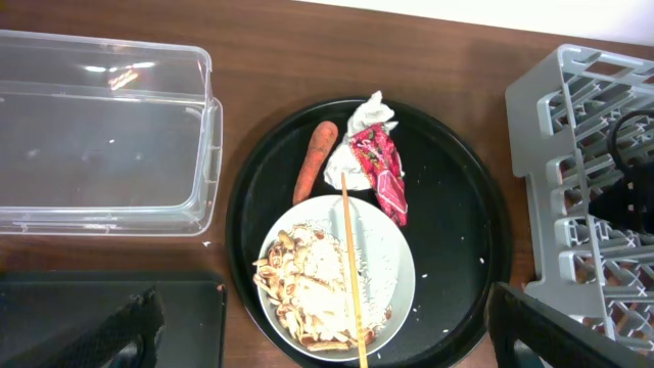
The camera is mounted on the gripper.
[INFO] sideways alignment to the plate @ column 393, row 276 (millimetres): right: 82
[INFO] the plate @ column 393, row 276 along-axis distance ahead of gripper (millimetres): 247
